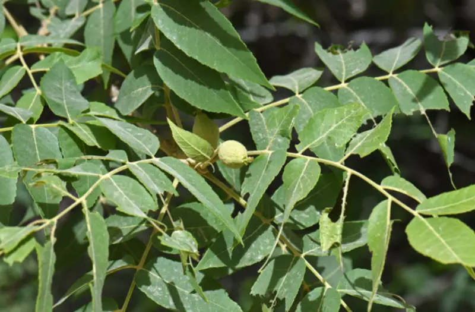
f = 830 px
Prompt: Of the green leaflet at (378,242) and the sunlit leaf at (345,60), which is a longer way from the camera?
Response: the sunlit leaf

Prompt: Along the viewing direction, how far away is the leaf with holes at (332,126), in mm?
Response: 670 millimetres

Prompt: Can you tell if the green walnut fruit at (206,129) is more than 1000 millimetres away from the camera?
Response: no

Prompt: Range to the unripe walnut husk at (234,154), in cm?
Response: 67.5 centimetres

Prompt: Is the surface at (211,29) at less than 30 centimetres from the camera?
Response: no

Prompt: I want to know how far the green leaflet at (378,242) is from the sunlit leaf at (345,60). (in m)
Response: 0.263 metres

